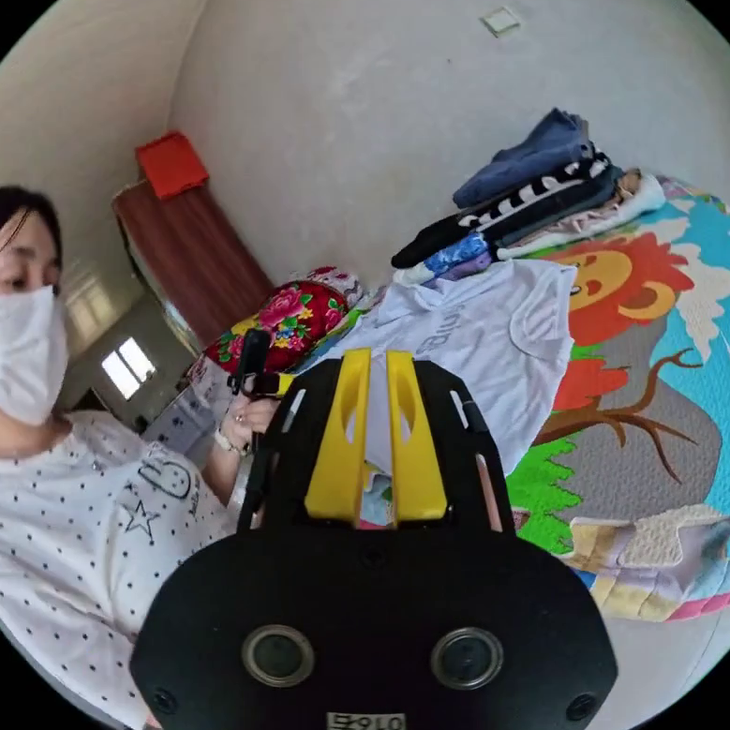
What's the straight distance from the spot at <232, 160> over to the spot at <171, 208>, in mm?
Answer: Approx. 581 millimeters
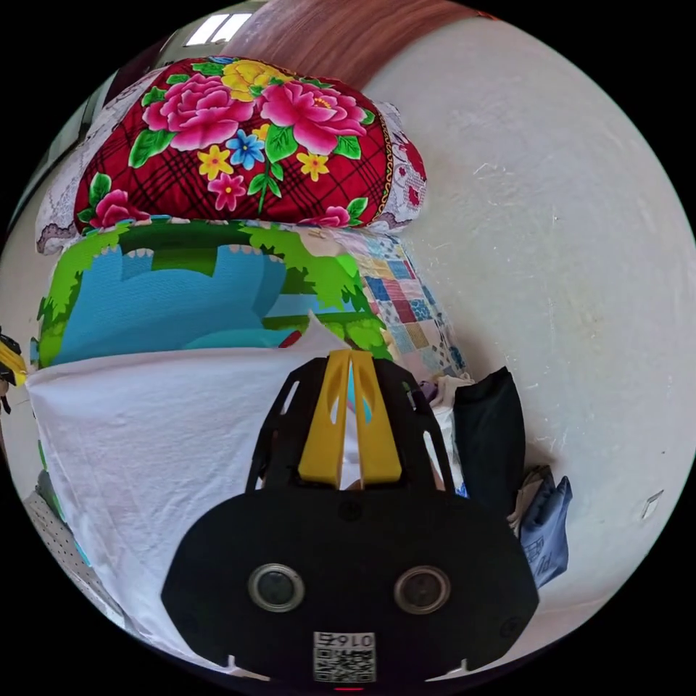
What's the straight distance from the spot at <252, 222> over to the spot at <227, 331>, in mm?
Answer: Approx. 252 millimeters
